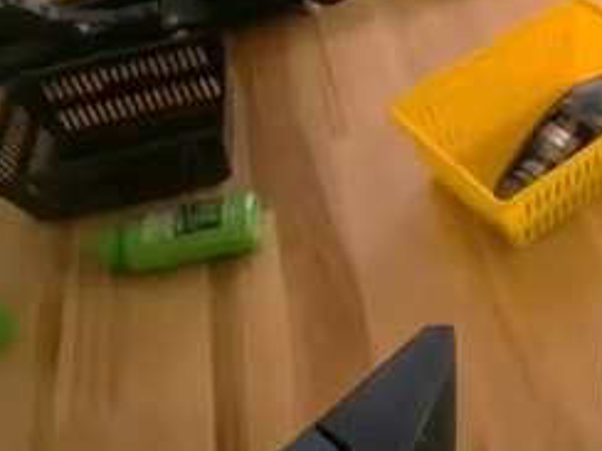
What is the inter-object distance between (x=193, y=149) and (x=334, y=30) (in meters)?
0.18

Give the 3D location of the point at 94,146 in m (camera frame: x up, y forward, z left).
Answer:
(0.057, 0.611, 0.143)

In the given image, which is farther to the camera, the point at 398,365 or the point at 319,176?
the point at 319,176

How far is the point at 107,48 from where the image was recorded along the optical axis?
26.93 inches

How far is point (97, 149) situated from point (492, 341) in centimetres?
33.4

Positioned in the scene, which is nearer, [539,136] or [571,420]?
[571,420]

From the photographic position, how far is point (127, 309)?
1.639 feet

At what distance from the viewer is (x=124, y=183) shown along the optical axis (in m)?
0.54

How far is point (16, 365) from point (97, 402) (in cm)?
6.4

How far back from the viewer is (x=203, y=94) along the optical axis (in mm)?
606

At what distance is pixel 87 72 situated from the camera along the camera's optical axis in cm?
60.1

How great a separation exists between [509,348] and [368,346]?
7.6 cm

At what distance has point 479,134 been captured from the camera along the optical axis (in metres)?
0.51

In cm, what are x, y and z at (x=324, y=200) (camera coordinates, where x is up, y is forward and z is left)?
(1.6, 51.2, -1.7)

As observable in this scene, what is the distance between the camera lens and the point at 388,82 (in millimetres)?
573

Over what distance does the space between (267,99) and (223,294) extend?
0.574ft

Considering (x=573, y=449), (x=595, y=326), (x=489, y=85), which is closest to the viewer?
(x=573, y=449)

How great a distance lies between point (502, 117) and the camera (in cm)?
50.7

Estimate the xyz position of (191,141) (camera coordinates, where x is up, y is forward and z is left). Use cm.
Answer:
(5.2, 51.7, 6.5)

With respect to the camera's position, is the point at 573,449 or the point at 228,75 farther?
the point at 228,75

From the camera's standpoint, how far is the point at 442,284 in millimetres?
442

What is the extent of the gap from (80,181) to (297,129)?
0.467ft

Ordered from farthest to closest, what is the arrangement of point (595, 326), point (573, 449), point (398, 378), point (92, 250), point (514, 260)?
point (92, 250)
point (514, 260)
point (595, 326)
point (573, 449)
point (398, 378)
